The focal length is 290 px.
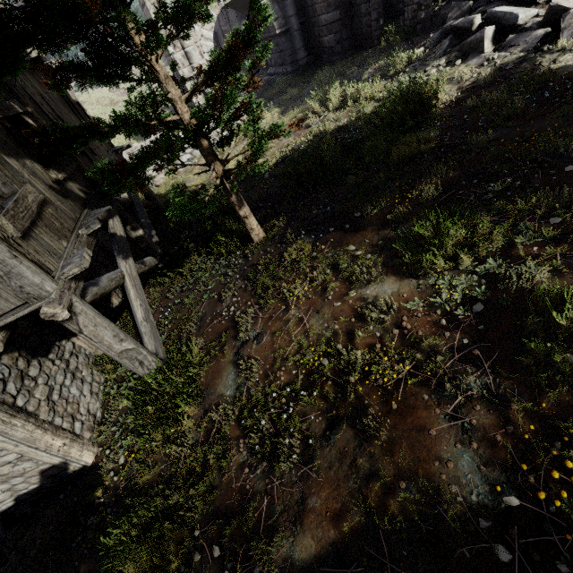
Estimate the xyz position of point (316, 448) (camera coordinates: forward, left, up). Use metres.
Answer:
(3.65, -0.38, -2.07)

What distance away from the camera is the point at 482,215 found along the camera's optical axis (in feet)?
15.0

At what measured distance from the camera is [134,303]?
20.2 feet

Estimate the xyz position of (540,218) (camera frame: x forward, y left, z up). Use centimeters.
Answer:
(412, -365, 98)

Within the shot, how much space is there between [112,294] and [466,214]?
9.90 metres

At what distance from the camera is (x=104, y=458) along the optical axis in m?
5.48

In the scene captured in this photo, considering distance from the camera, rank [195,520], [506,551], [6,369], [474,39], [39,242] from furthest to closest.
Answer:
[474,39]
[6,369]
[39,242]
[195,520]
[506,551]

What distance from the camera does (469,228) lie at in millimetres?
4152

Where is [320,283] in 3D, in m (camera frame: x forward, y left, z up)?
(5.33, -0.64, 0.06)

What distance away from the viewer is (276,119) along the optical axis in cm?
1297

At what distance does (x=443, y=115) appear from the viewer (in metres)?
6.96

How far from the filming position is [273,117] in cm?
1358

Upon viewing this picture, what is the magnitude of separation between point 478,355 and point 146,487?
5.38 m

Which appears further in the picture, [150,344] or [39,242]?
[150,344]

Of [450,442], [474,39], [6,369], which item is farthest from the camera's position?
[474,39]

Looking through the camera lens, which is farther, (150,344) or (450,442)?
(150,344)

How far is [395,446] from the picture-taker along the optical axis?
3.20m

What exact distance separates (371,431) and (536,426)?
158 cm

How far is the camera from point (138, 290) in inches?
251

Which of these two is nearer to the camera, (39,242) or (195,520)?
(195,520)

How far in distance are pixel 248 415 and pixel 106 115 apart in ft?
87.9

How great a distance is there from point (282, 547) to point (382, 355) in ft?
8.15

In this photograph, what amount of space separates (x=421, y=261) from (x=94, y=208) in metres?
6.78
